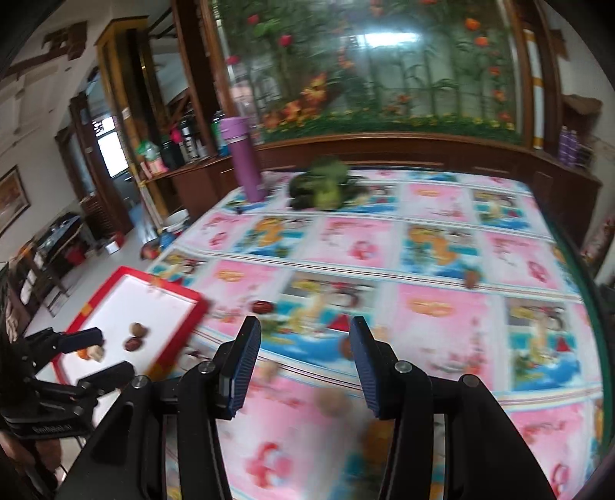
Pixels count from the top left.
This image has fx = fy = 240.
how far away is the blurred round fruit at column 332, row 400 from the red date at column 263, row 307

Approximately 138 mm

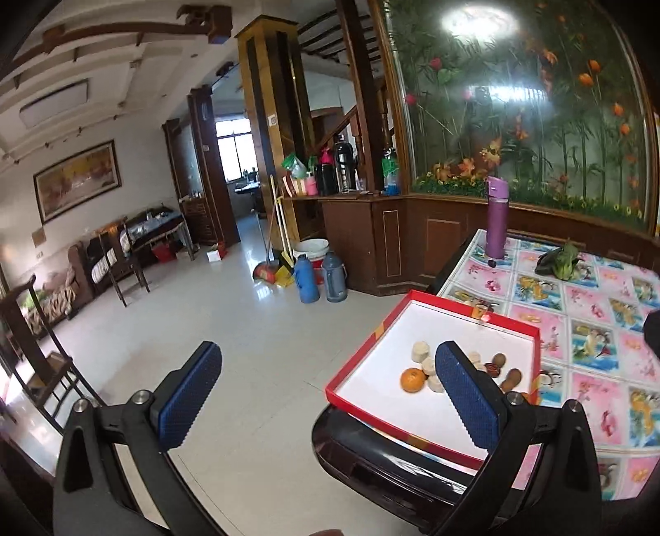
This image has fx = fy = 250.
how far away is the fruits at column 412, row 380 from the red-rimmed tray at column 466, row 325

Approximately 173 mm

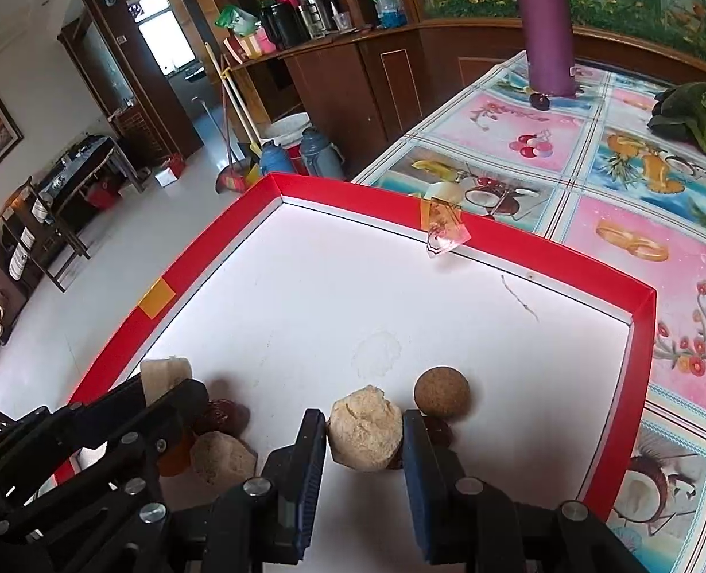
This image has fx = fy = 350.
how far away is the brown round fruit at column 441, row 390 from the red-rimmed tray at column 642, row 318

Approximately 107 mm

